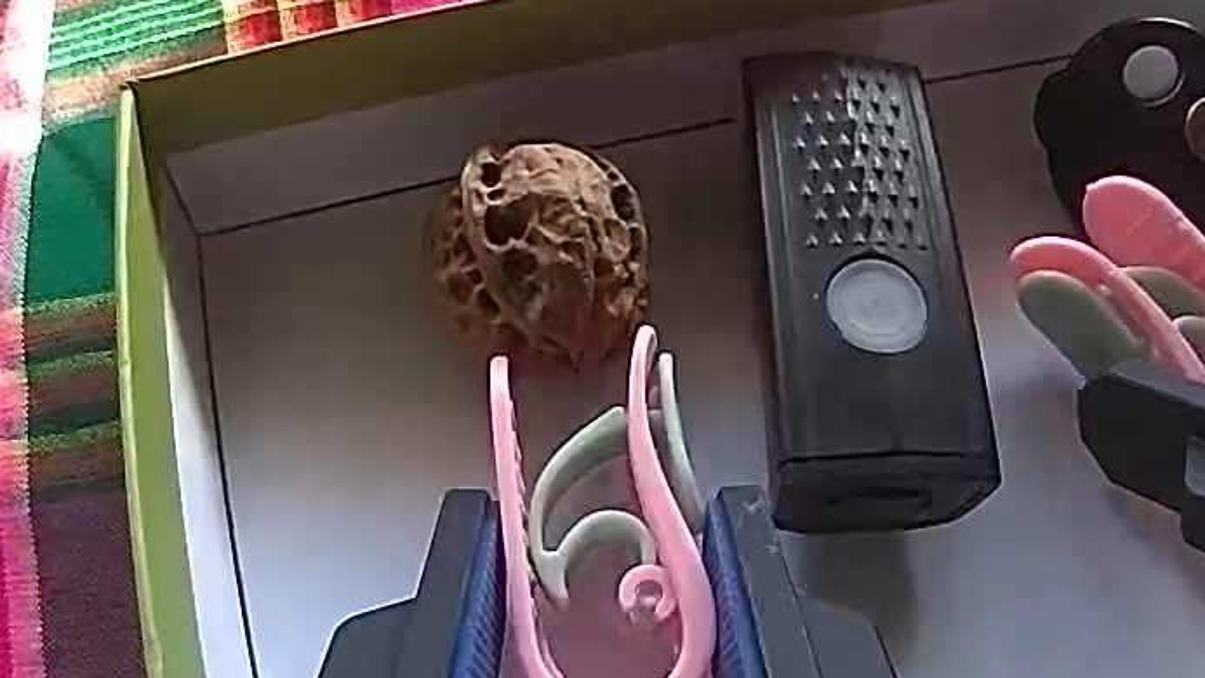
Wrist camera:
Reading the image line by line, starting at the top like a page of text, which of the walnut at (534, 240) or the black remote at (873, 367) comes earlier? the walnut
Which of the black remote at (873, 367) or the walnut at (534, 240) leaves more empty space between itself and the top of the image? the black remote
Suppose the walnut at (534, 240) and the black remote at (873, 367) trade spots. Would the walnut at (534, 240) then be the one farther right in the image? yes
